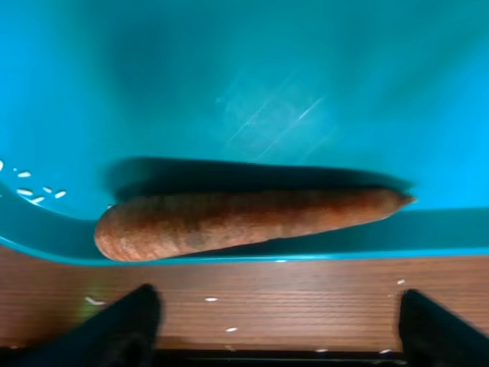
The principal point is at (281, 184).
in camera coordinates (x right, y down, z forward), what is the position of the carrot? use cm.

(-4.6, 1.6, 12.4)

